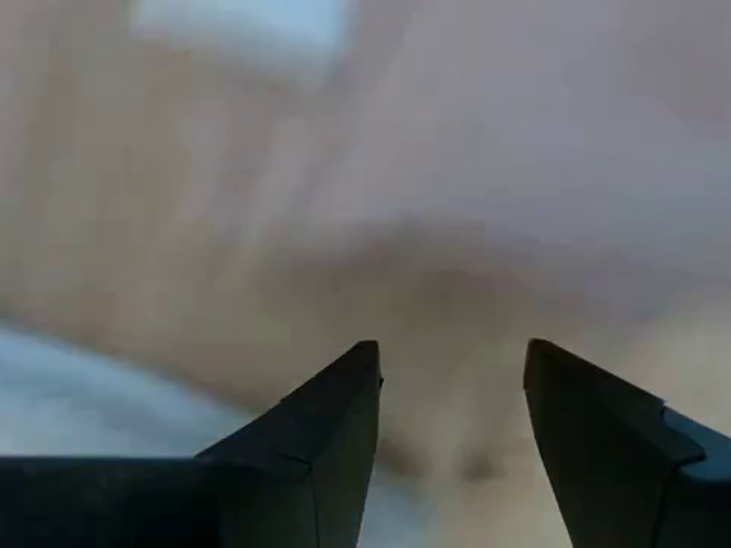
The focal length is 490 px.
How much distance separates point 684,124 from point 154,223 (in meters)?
0.123

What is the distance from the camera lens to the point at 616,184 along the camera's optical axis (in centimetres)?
10.8

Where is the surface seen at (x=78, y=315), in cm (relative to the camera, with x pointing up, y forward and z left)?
(-1.1, 12.7, 7.2)

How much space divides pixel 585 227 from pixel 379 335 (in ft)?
0.177

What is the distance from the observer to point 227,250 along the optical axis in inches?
4.72

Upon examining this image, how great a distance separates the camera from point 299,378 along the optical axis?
12.3 centimetres

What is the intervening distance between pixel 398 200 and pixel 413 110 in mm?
20

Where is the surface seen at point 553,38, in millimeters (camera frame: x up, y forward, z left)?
(51, 105, -41)

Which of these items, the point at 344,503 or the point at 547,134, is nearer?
the point at 344,503

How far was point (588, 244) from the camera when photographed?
110 millimetres

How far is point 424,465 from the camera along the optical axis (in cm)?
12.2

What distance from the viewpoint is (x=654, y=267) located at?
0.109m

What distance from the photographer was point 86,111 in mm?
119

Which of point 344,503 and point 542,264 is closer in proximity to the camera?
point 344,503

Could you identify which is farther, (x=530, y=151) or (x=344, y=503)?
(x=530, y=151)

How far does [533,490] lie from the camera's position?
0.120m

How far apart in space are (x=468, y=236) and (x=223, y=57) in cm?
6.9

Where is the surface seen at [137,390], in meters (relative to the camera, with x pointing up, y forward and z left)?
(-0.029, 0.125, 0.057)

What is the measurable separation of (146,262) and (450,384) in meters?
0.079

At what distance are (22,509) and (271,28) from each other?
0.103 metres

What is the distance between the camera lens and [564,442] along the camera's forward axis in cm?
8.2
